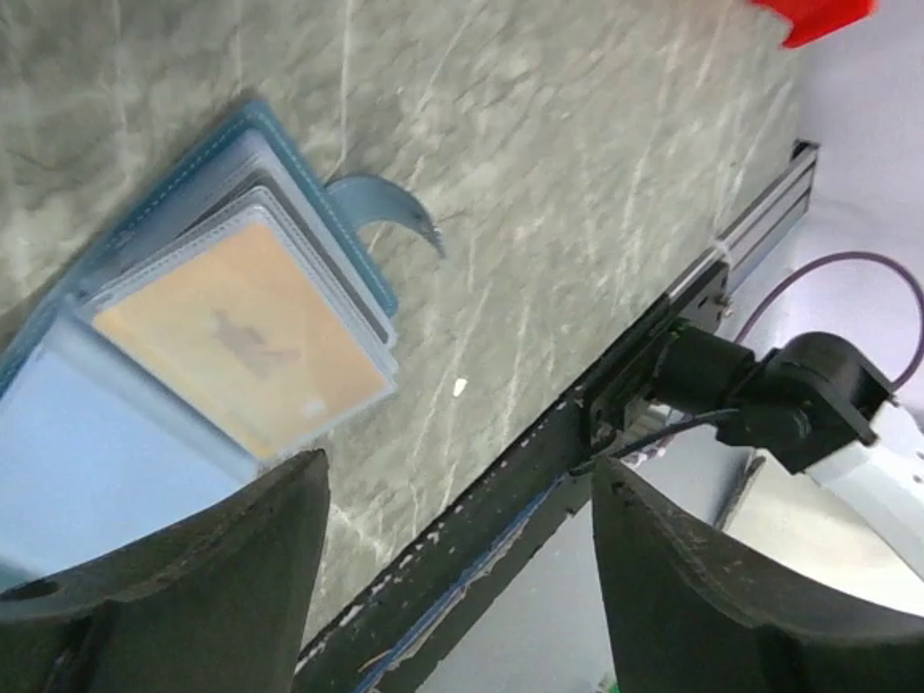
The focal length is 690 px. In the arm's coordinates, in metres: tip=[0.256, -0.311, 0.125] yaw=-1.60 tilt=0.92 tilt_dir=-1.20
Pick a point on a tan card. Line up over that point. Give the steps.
Tan card: at (231, 327)
Going straight down, the gripper lands at: (211, 330)
Offset right in the picture: about 0.006 m
Offset up in the picture: about -0.001 m
Picture right, in the arm's axes = (cos(yaw), sin(yaw)) = (cos(-1.60), sin(-1.60)) = (-0.029, -1.000)
Picture up, in the arm's axes = (-sin(yaw), cos(yaw)) = (1.000, -0.029)
Move = offset right * picture right + offset up * picture up = 0.006 * (-0.029, -1.000) + (-0.001) * (1.000, -0.029) = (-0.001, -0.006) m
Goal = tip + move = (0.256, -0.311) + (-0.001, -0.006) = (0.255, -0.317) m
Length of the move = sqrt((-0.001)^2 + (-0.006)^2) = 0.006 m
Lined up to begin with (within 0.02 m)? 0.006 < 0.02, so yes
